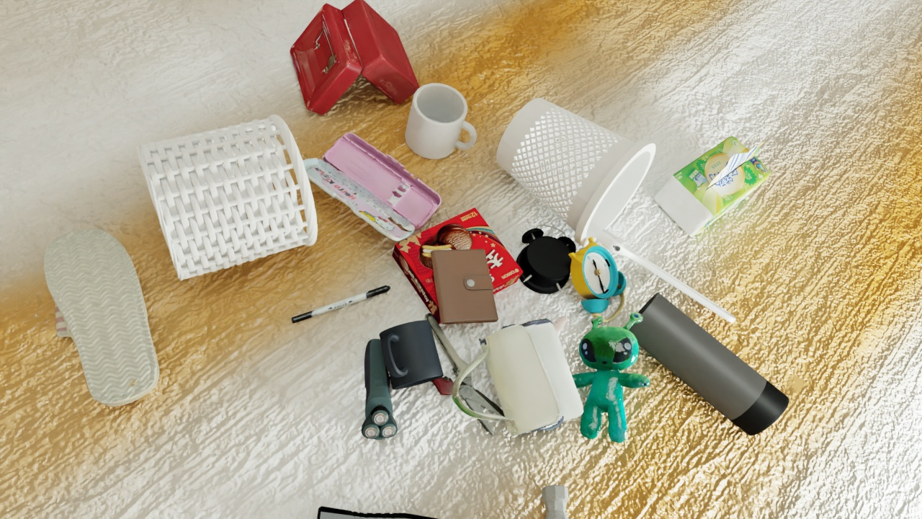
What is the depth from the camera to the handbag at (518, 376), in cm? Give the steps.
Edge pixels: (454, 396), (580, 396)
Real size parallel to the image plane: about 17.3 cm
Size in pixels = 580 - 454 = 126 px
Focal length: about 660 px
Distance from the camera = focal length * real size / size in pixels = 660 * 17.3 / 126 = 90.6 cm
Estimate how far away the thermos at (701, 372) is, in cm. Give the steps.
Edge pixels: (639, 309), (776, 420)
Real size parallel to the image plane: about 26.7 cm
Size in pixels = sqrt((776 - 639)^2 + (420 - 309)^2) = 176 px
Distance from the camera = focal length * real size / size in pixels = 660 * 26.7 / 176 = 100.1 cm
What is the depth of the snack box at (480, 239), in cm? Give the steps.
Edge pixels: (412, 286), (499, 240)
Real size parallel to the image plane: about 15.3 cm
Size in pixels = sqrt((499 - 412)^2 + (286 - 240)^2) = 98 px
Distance from the camera = focal length * real size / size in pixels = 660 * 15.3 / 98 = 103.0 cm
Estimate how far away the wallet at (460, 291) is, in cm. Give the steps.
Edge pixels: (464, 249), (464, 323)
Real size parallel to the image plane: about 10.8 cm
Size in pixels = 323 - 249 = 74 px
Distance from the camera = focal length * real size / size in pixels = 660 * 10.8 / 74 = 96.3 cm
